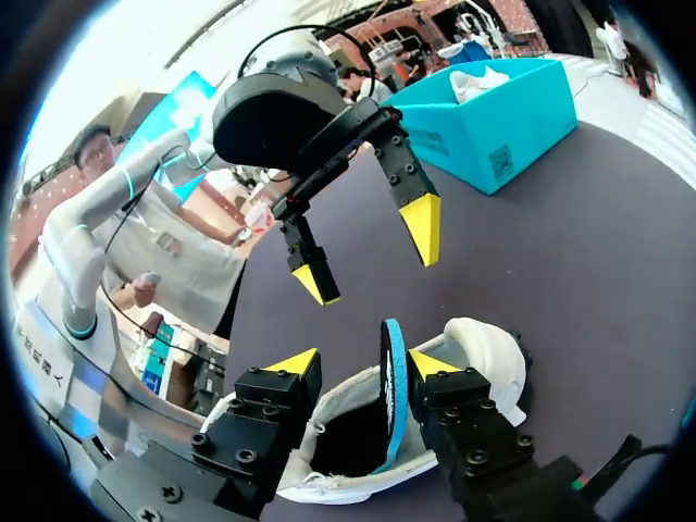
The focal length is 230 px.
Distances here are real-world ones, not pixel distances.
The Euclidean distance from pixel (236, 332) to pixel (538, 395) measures 61.8cm.
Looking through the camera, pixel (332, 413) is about 13.0cm away.
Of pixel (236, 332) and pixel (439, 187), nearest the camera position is pixel (439, 187).
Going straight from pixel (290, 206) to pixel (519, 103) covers 32.6cm.
